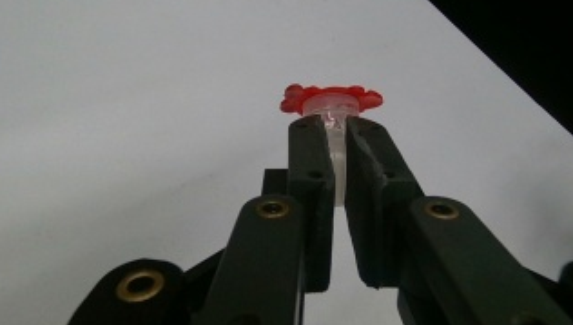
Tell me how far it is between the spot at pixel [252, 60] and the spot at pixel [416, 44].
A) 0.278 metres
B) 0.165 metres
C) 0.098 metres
B

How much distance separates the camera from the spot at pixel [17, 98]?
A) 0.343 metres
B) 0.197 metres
B

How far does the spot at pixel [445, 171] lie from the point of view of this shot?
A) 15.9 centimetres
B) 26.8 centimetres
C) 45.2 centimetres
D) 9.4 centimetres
B

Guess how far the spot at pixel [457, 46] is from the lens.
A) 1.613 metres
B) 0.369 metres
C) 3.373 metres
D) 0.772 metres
B

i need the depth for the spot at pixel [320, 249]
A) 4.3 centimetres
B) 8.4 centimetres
B

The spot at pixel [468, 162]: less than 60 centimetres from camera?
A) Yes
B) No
A

